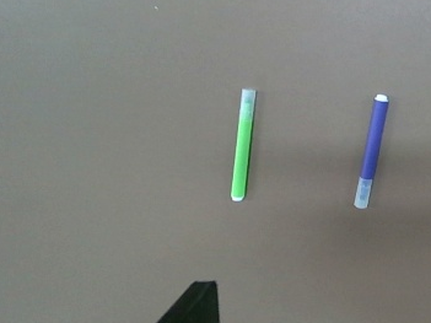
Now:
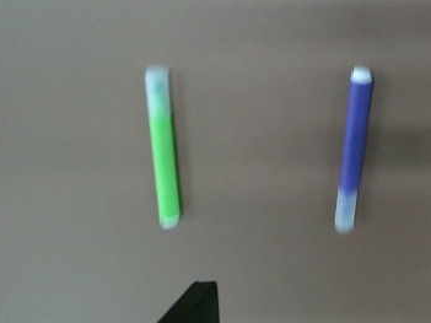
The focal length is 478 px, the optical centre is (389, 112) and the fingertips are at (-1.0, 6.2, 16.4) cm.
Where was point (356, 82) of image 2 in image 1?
[378, 100]
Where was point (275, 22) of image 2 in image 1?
[330, 64]
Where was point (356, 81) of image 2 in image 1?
[378, 100]
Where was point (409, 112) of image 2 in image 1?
[412, 130]
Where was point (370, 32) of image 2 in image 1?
[389, 74]
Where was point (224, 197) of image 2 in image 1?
[279, 180]
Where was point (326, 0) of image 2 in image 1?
[363, 52]
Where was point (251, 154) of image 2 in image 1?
[303, 152]
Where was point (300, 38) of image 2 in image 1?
[345, 76]
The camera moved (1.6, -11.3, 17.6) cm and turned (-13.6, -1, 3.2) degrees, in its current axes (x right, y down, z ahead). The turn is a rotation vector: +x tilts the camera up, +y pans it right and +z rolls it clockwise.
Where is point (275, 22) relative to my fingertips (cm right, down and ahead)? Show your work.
Same point in image 1: (330, 64)
Lens distortion: small
With the camera's turn undone = (330, 64) rotated by (13.6, 1, -3.2) degrees = (330, -52)
Parallax in y = -52 - 22 = -74 px
Pixels from centre = -52 - 112 = -164 px
Depth = (focal length * move down - pixels from centre * move ahead) / parallax = (478 * (-11.3) - (-164) * 17.6) / (-74) = (-5401.4 - (-2886.4)) / (-74) = -2515 / (-74) = 34.0 cm
Right of the camera = (x - centre x) * depth / focal length = (275 - 389) * 34.0 / 478 = -8.1 cm
Down from the camera = (y - centre y) * depth / focal length = (22 - 112) * 34.0 / 478 = -6.4 cm
From the fingertips = (right, down, depth) - fingertips = (-8.1, -6.4, 34.0) - (-1.0, 6.2, 16.4) = (-7.1, -12.6, 17.6) cm
Between the fingers? no
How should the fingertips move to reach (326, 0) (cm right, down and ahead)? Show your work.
Same point in image 1: (363, 52)
Lens distortion: small
With the camera's turn undone = (363, 52) rotated by (13.6, 1, -3.2) degrees = (363, -68)
Parallax in y = -68 - 0 = -68 px
Pixels from centre = -68 - 112 = -180 px
Depth = (focal length * move down - pixels from centre * move ahead) / parallax = (478 * (-11.3) - (-180) * 17.6) / (-68) = (-5401.4 - (-3168)) / (-68) = -2233.4 / (-68) = 32.8 cm
Right of the camera = (x - centre x) * depth / focal length = (326 - 389) * 32.8 / 478 = -4.3 cm
Down from the camera = (y - centre y) * depth / focal length = (0 - 112) * 32.8 / 478 = -7.7 cm
From the fingertips = (right, down, depth) - fingertips = (-4.3, -7.7, 32.8) - (-1.0, 6.2, 16.4) = (-3.3, -13.9, 16.4) cm
Between the fingers? no
